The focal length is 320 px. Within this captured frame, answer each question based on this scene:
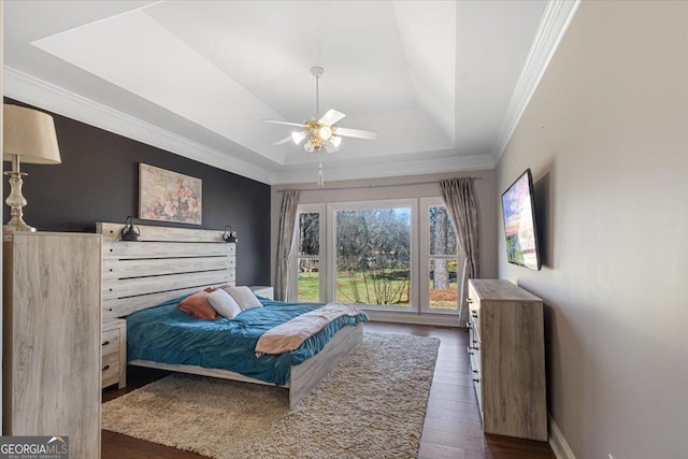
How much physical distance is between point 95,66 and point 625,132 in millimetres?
3476

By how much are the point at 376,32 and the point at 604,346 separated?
2.75m

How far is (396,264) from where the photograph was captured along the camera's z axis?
554cm

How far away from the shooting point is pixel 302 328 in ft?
9.18

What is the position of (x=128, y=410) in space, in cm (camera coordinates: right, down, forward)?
(-167, 140, 251)

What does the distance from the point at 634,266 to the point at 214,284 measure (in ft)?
14.6

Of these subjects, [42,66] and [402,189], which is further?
[402,189]

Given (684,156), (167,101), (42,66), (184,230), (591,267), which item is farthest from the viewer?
(184,230)

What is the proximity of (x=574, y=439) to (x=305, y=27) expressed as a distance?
340 centimetres

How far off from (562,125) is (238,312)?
3275 mm

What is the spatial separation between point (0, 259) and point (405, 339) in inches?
155

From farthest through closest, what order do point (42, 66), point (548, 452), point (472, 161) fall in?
point (472, 161) → point (42, 66) → point (548, 452)

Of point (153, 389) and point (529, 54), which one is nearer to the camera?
point (529, 54)

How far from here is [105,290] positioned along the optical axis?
310 cm

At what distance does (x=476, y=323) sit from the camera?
2637mm

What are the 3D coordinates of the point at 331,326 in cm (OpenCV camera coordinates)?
(-12, 95, 320)

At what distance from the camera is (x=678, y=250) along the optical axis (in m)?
0.97

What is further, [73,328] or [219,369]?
[219,369]

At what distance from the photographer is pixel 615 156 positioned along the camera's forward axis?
1333 mm

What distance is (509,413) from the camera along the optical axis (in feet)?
7.18

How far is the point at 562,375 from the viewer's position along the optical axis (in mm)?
1974

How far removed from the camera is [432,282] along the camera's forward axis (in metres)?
5.31

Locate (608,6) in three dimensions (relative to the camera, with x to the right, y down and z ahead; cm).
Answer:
(111, -93, 136)
